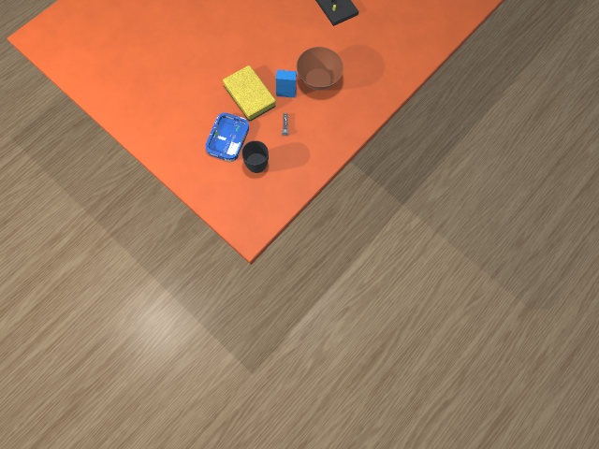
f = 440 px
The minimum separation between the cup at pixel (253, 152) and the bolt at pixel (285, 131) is 6.1 centimetres.
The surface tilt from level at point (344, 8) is 0 deg.
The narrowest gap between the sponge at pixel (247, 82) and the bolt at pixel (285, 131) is 2.7 centimetres.
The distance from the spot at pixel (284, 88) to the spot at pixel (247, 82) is 8.3 centimetres.
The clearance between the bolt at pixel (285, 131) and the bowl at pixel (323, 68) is 7.2 centimetres.
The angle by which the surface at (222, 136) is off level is 0 deg.
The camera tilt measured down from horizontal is 73 deg.
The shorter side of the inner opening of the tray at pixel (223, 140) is 5.8 centimetres.
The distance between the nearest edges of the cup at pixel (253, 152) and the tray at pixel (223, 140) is 1.8 centimetres.
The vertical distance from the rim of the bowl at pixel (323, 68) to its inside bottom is 4.4 centimetres.
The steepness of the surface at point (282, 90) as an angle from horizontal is 90 deg.
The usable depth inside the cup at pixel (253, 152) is 4.8 centimetres.
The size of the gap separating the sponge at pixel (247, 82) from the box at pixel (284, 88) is 1.4 centimetres.
